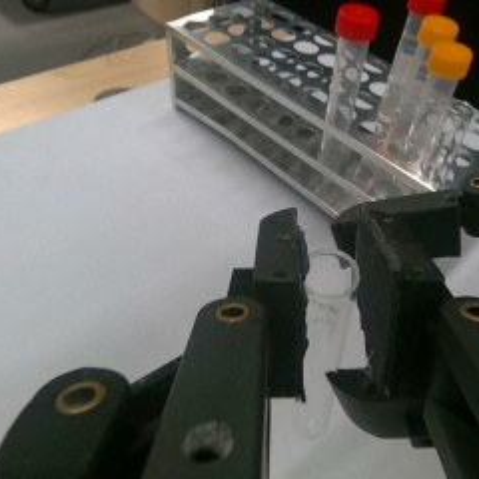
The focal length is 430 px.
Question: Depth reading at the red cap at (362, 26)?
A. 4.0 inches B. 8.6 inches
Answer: B. 8.6 inches

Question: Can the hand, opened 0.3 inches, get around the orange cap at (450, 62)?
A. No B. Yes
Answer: A. No

